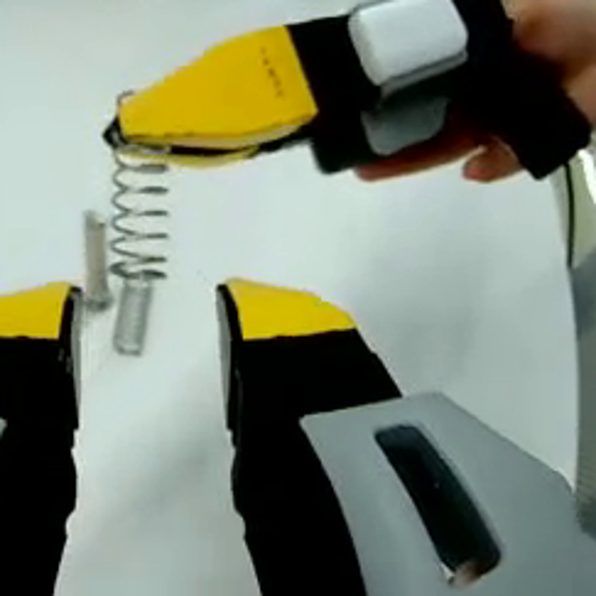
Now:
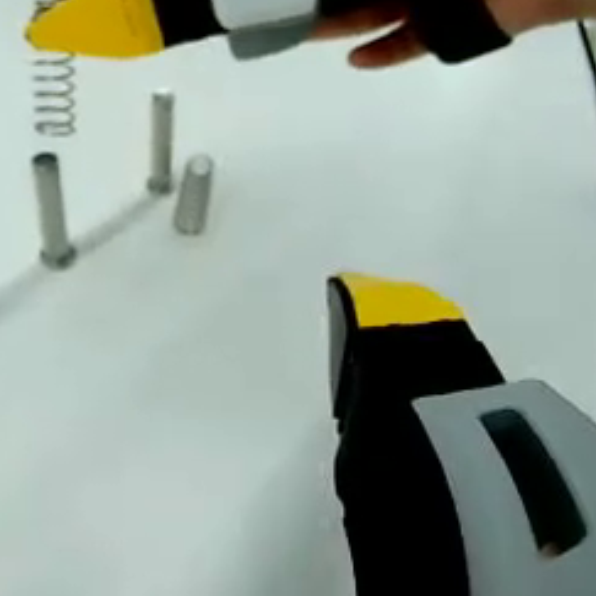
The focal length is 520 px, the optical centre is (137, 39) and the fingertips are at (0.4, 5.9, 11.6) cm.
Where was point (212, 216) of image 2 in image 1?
[152, 335]
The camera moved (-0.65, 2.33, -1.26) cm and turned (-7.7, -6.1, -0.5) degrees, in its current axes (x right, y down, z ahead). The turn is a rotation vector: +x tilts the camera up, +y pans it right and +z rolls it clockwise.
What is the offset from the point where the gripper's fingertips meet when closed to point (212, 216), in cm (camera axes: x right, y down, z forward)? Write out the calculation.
Match in image 1: (152, 335)
Lens distortion: too large to triangulate
Depth ≈ 25.7 cm
Right of the camera ≈ 3.9 cm
Down from the camera ≈ 9.2 cm
Offset = (right, down, depth) − fingertips = (3.9, 9.2, 25.7) − (0.4, 5.9, 11.6) = (3.5, 3.3, 14.1) cm
Between the fingers? no
